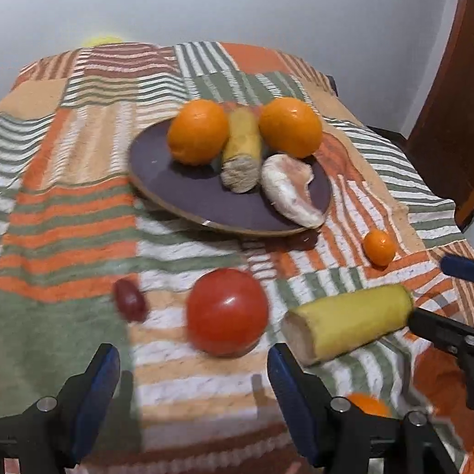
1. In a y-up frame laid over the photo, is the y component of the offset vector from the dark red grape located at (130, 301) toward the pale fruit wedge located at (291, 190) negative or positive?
positive
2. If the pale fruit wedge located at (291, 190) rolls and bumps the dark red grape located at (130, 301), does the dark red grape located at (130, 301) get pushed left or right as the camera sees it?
left
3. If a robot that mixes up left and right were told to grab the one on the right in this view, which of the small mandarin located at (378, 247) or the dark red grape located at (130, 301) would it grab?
the dark red grape
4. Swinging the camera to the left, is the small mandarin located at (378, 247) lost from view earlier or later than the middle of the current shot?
earlier
